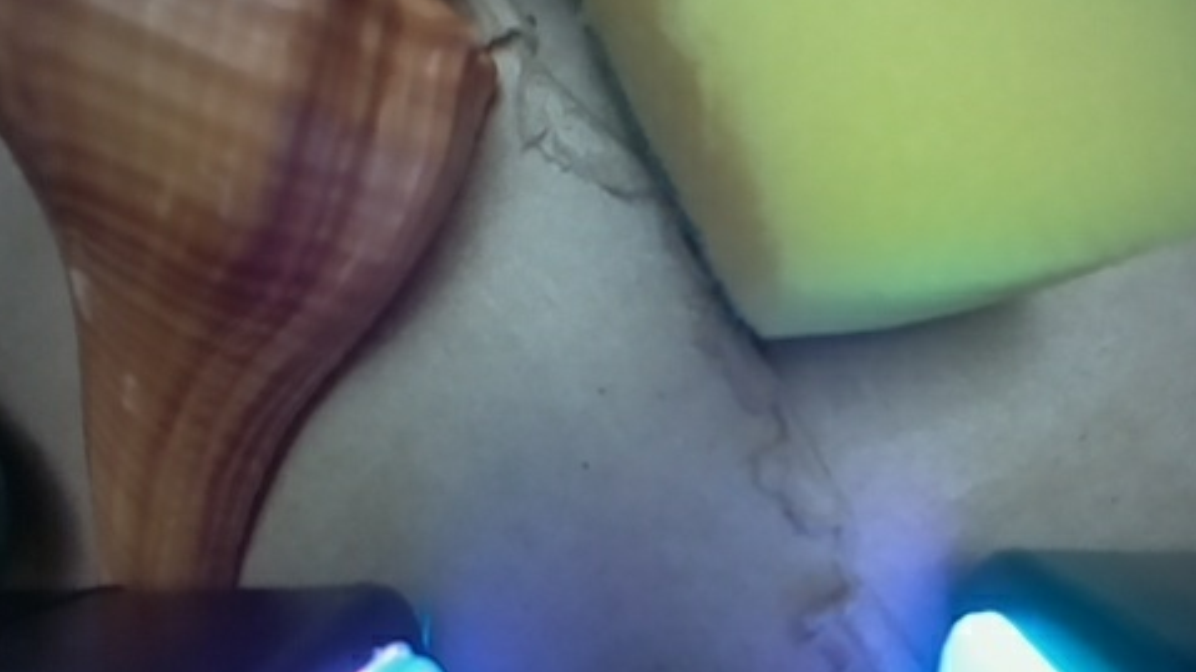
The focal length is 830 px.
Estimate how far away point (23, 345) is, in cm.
6.8
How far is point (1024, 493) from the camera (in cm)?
6.4
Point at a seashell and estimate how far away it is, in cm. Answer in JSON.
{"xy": [203, 108], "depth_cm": 4.3}
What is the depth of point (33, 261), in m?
0.068
